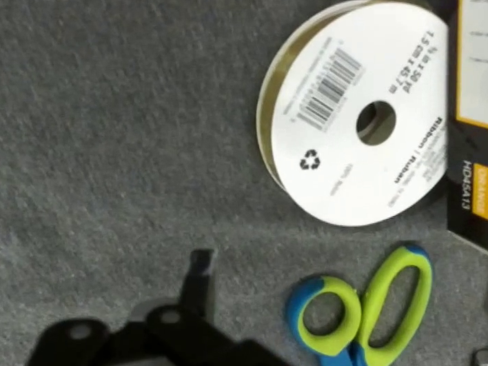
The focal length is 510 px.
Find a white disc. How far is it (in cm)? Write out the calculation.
Pixel: (371, 60)
Edge pixels: (357, 225), (361, 7)
Size in pixels = sqrt((361 - 357)^2 + (225 - 7)^2) = 218 px
Real size: about 9.8 cm
Depth = focal length * real size / size in pixels = 510 * 9.8 / 218 = 22.9 cm
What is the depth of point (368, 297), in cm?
28.3
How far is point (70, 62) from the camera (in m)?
0.200
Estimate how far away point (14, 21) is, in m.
0.189
